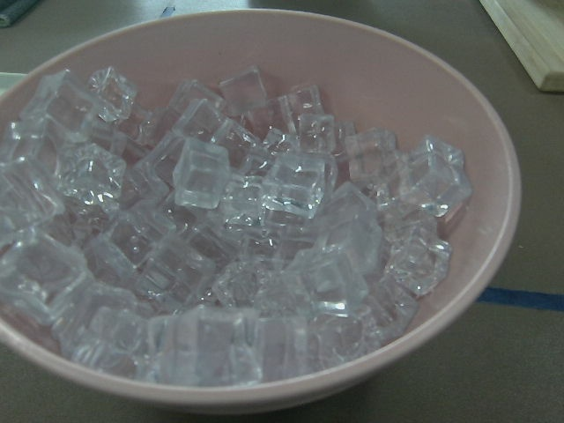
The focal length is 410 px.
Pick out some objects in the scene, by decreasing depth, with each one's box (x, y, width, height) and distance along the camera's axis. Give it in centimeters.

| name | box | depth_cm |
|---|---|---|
| wooden cutting board | [480, 0, 84, 92] | 38.2 |
| clear plastic ice cube | [245, 96, 51, 43] | 23.4 |
| clear plastic ice cube | [219, 66, 48, 50] | 23.0 |
| clear plastic ice cube | [168, 79, 58, 35] | 22.5 |
| clear plastic ice cube | [211, 119, 48, 55] | 21.8 |
| pink bowl | [0, 10, 520, 403] | 21.7 |
| clear plastic ice cube | [298, 113, 38, 39] | 21.7 |
| clear plastic ice cube | [172, 100, 54, 42] | 21.0 |
| clear plastic ice cube | [88, 66, 49, 56] | 20.2 |
| clear plastic ice cube | [263, 153, 63, 66] | 19.3 |
| clear plastic ice cube | [173, 137, 58, 72] | 19.0 |
| clear plastic ice cube | [19, 70, 84, 62] | 17.7 |
| clear plastic ice cube | [59, 144, 67, 68] | 17.3 |
| clear plastic ice cube | [387, 226, 64, 70] | 16.1 |
| clear plastic ice cube | [288, 249, 79, 67] | 15.2 |
| clear plastic ice cube | [0, 158, 64, 86] | 14.6 |
| clear plastic ice cube | [0, 230, 92, 94] | 12.8 |
| clear plastic ice cube | [254, 316, 55, 66] | 11.9 |
| clear plastic ice cube | [149, 306, 113, 80] | 11.4 |

